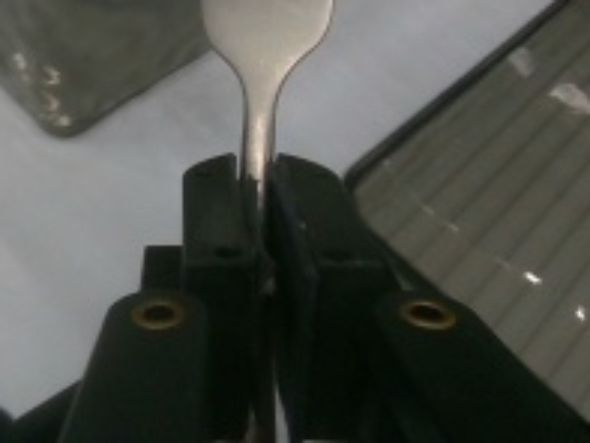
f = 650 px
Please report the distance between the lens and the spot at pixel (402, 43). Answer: 0.278 m
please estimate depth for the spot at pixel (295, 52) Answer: 0.104 m
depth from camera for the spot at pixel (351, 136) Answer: 0.245 m
